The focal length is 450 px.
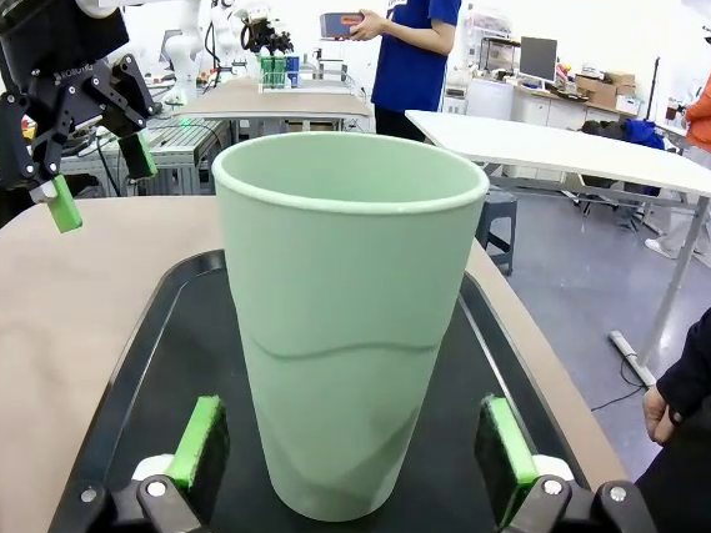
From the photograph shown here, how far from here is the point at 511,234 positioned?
222.8cm

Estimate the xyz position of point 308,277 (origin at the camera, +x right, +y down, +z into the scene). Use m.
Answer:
(-0.012, 0.003, 0.116)

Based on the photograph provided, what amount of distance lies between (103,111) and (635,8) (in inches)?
189.50

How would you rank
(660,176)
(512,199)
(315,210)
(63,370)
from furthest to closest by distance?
1. (512,199)
2. (660,176)
3. (63,370)
4. (315,210)

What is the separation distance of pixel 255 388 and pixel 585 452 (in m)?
0.20

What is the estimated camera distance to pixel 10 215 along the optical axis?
5.507 feet

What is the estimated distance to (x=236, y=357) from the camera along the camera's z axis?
29.4 cm

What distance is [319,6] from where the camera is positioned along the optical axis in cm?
402.3

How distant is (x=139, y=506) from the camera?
82mm

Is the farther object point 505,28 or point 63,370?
point 505,28

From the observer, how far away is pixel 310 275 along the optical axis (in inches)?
4.55

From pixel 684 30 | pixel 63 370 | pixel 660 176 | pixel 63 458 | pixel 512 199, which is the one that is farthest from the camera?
pixel 684 30

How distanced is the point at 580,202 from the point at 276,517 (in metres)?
4.01

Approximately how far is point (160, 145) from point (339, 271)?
58.89 inches

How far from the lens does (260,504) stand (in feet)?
0.64

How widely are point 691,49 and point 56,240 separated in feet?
17.38

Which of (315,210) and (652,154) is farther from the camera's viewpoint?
(652,154)

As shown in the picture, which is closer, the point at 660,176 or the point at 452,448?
the point at 452,448

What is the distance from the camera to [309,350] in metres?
0.13

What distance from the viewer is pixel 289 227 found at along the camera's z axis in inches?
4.32

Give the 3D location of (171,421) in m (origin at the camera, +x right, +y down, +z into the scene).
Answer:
(-0.107, 0.090, 0.238)

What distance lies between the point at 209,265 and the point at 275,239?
29.9 centimetres

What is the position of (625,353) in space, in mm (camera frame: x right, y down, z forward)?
(1164, 369, 1685)
